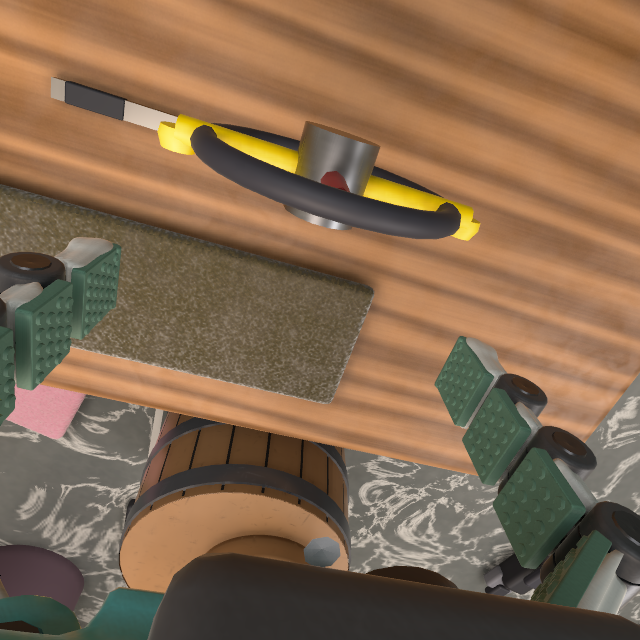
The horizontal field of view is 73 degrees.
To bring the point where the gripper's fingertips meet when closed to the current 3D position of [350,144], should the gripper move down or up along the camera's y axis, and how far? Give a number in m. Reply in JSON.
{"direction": "up", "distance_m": 0.106}

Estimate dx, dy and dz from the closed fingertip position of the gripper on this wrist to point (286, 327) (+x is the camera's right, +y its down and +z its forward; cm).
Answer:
(-2.9, 0.8, 34.2)

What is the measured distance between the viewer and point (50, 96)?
1.305 ft

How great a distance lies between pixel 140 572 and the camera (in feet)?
2.211

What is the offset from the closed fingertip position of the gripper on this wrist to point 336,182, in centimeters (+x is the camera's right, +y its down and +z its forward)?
(1.8, -7.5, 8.6)

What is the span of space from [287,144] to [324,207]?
0.164 metres

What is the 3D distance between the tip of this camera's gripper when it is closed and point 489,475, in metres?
0.077

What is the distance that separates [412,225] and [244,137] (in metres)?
0.128

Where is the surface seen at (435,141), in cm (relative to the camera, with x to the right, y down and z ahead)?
(11.4, -17.6, 42.5)

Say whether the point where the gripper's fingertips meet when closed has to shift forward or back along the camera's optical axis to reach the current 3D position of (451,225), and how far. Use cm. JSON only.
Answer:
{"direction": "forward", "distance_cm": 10.2}

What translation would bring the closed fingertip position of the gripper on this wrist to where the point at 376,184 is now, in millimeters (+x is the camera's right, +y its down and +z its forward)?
(47, -91, 141)

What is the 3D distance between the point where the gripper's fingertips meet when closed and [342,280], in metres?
0.329

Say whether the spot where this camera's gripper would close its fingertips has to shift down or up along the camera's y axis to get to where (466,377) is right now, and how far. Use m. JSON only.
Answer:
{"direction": "down", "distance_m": 0.019}

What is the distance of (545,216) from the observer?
0.464 metres

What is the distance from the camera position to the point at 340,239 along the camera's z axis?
0.470 metres

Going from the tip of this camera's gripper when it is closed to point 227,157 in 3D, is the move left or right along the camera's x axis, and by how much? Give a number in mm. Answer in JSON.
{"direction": "left", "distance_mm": 38}

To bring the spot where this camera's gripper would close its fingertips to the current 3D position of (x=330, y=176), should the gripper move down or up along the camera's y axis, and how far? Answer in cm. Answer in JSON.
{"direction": "up", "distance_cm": 8.4}

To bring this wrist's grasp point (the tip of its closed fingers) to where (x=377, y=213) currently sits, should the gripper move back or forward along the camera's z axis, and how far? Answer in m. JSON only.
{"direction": "forward", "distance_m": 0.067}

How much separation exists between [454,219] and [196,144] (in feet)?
0.510

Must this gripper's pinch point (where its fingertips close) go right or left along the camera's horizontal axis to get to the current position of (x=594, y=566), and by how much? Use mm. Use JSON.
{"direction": "right", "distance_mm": 59}
